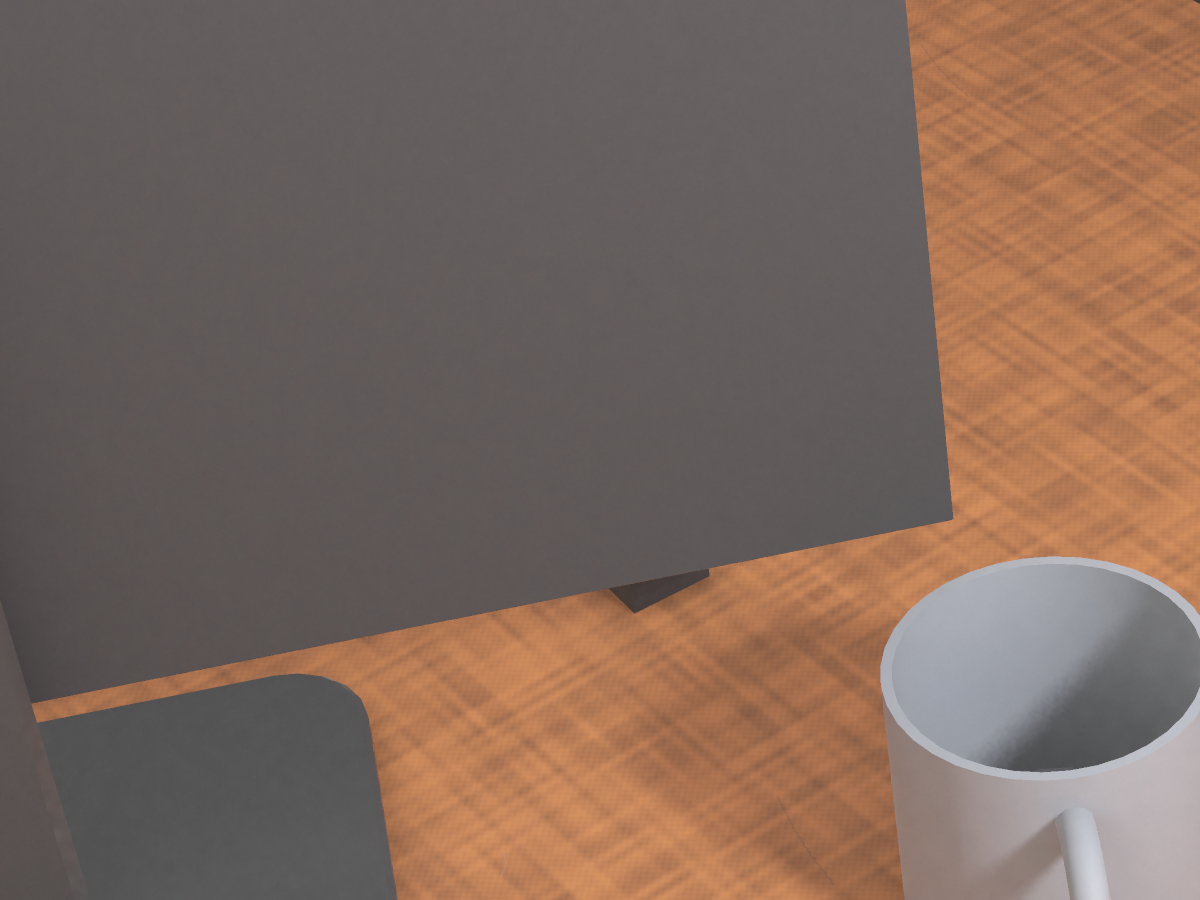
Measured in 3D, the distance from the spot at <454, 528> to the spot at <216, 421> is 72 mm.
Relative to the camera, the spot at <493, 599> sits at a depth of 989 mm.
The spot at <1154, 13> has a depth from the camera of 1345 mm.
